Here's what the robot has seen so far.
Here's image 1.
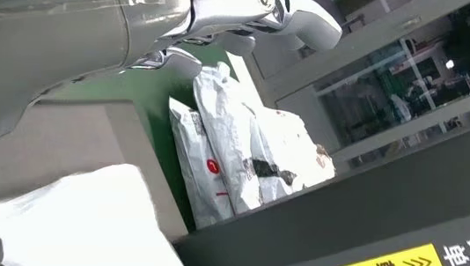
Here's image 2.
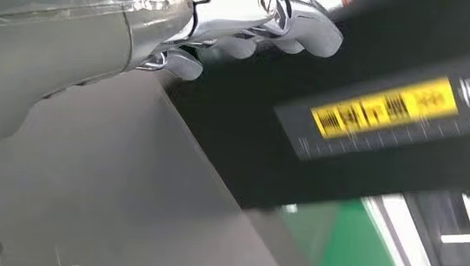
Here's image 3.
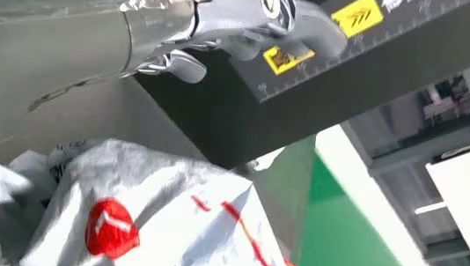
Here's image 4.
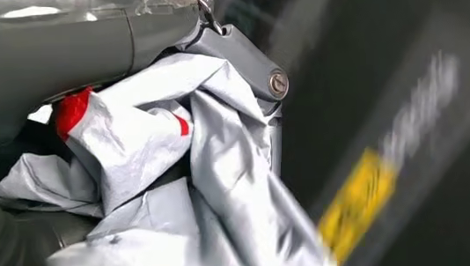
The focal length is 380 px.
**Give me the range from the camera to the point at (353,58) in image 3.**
Approximately 29 cm.

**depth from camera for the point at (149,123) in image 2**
Approximately 32 cm.

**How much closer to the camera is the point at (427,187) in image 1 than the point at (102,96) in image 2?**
5 cm.

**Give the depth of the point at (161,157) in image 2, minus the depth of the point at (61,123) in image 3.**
5 cm.

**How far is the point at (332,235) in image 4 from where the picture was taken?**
Approximately 22 cm.

